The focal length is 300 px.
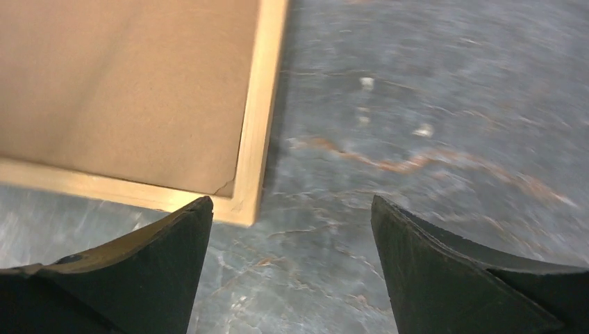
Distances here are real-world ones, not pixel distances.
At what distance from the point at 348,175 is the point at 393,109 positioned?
0.05 meters

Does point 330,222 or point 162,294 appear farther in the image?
point 330,222

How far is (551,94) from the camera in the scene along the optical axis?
183mm

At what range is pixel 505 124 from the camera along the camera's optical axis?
0.19 metres

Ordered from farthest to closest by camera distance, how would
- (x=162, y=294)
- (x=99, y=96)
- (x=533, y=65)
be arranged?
(x=99, y=96)
(x=533, y=65)
(x=162, y=294)

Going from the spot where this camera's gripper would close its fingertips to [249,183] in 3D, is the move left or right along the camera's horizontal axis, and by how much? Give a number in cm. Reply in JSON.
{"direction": "left", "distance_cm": 2.8}

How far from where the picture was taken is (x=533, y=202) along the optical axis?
0.614 feet

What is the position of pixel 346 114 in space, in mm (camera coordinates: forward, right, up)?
(194, 34, 35)

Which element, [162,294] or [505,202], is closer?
[162,294]

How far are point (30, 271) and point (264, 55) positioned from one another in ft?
0.57

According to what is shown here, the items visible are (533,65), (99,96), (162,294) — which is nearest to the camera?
(162,294)

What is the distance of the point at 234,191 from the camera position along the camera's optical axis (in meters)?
0.20

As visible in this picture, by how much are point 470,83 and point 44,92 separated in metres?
0.29

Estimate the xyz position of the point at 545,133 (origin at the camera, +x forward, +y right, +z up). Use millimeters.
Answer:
(185, 157, 21)

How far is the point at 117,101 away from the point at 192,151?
64 millimetres

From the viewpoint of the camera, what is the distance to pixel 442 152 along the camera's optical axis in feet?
0.62

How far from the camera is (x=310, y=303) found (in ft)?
0.67

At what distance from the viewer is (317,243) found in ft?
0.66

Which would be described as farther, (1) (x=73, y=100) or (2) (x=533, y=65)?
(1) (x=73, y=100)

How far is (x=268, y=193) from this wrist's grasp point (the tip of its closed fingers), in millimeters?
54

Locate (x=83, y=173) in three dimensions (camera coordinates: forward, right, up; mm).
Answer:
(211, -149, -4)

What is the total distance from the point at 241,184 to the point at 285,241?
0.05 m

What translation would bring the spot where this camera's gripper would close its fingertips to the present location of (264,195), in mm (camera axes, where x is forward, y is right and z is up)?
(52, -18, -1)

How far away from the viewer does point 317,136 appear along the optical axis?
0.645 feet

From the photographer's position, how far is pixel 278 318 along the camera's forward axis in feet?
0.67

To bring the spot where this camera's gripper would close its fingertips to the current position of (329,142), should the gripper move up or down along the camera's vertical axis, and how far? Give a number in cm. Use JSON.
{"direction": "up", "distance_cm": 3.4}

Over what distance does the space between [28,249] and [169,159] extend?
12.8 centimetres
